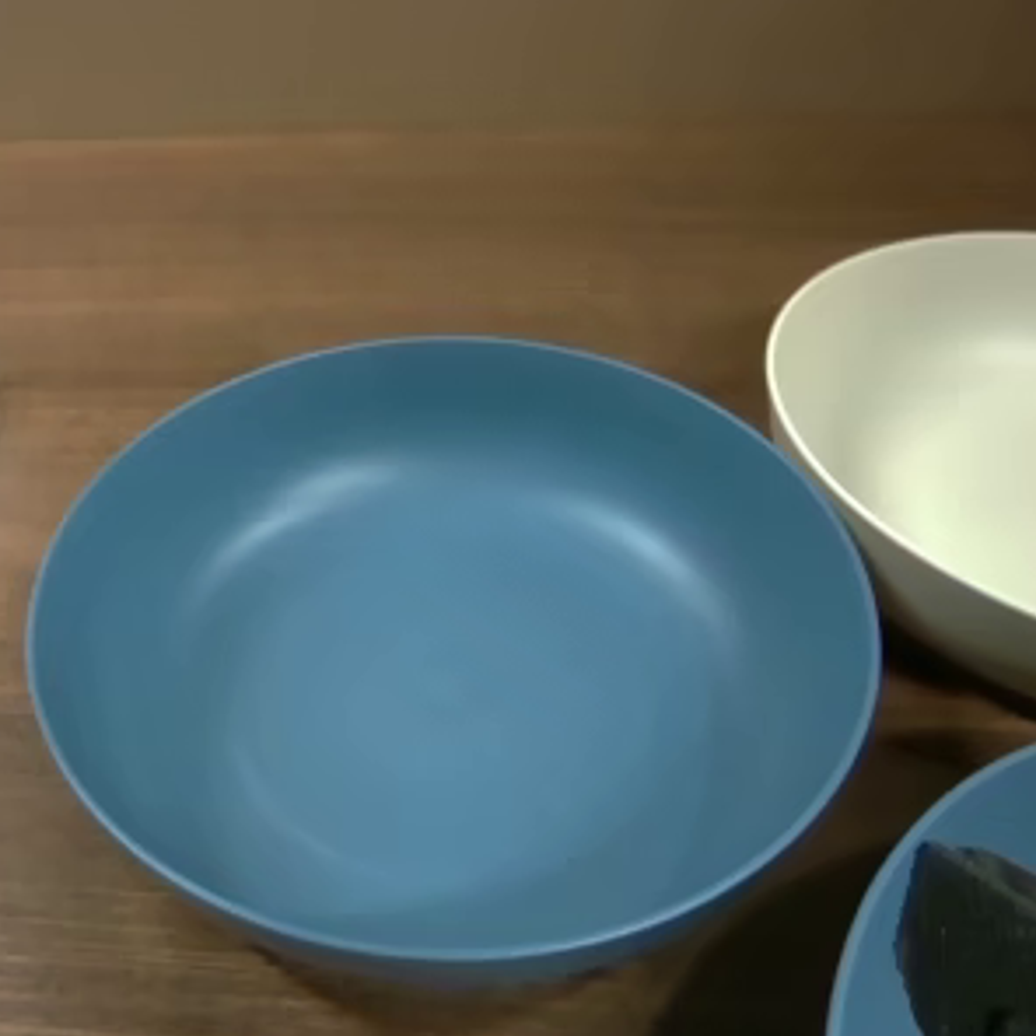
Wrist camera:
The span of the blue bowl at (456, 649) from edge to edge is 19 cm.
